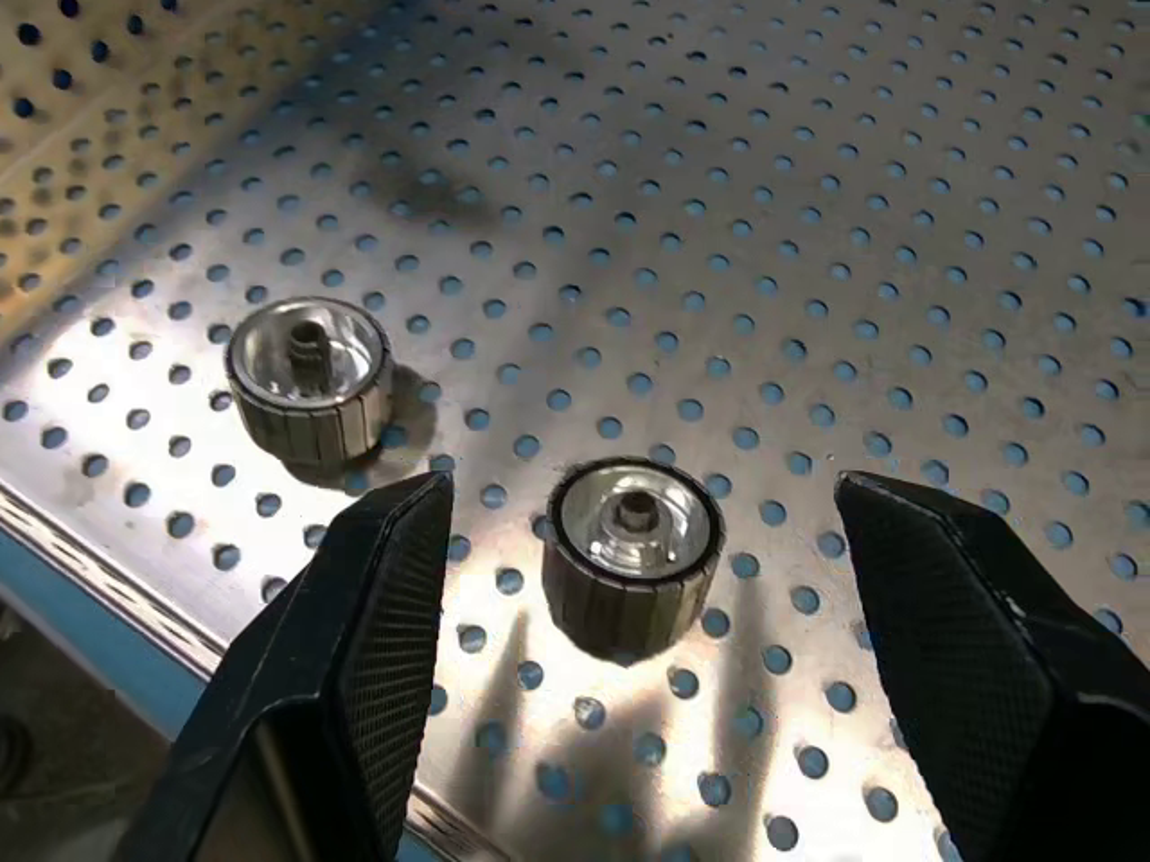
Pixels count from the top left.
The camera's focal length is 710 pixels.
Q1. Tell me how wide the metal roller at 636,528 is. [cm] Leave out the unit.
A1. 3.3

